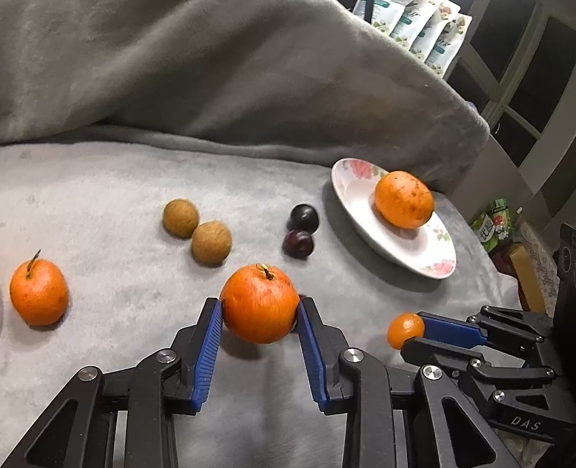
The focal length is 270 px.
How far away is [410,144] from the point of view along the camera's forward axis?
1.224ft

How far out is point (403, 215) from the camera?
0.271 m

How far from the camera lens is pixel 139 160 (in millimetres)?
207

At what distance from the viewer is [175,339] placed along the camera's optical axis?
0.281 feet

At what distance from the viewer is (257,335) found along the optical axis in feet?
0.370

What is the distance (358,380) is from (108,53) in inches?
10.53

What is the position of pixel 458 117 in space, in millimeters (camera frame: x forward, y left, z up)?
(355, -294, 194)

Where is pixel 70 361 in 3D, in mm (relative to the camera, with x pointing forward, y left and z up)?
(91, 109, -66)

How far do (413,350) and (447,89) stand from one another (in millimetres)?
372

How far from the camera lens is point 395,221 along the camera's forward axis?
28.1cm

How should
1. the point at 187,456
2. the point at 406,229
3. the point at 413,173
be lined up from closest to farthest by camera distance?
the point at 187,456 → the point at 406,229 → the point at 413,173

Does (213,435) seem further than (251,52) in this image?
No

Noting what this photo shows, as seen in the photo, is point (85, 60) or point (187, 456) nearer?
point (187, 456)

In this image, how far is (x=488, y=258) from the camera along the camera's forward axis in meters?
0.395

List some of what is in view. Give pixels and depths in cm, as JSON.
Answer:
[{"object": "small stemmed mandarin", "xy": [38, 292], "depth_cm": 8.5}]

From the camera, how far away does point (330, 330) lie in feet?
0.316

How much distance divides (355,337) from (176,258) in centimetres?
13.7

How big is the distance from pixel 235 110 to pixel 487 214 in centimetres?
83.2
